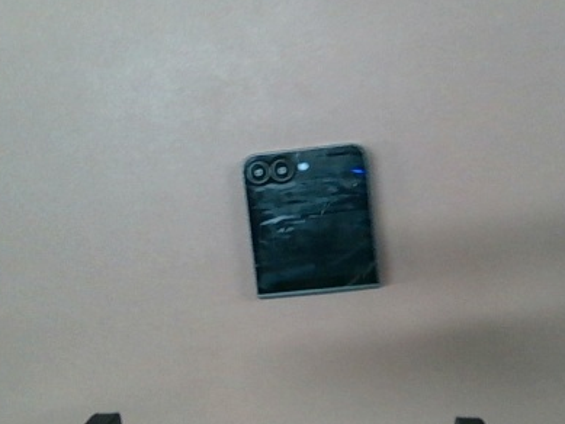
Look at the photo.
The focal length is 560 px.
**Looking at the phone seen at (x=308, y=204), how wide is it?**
6.9 centimeters.

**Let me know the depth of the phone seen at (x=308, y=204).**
32.0 centimeters.

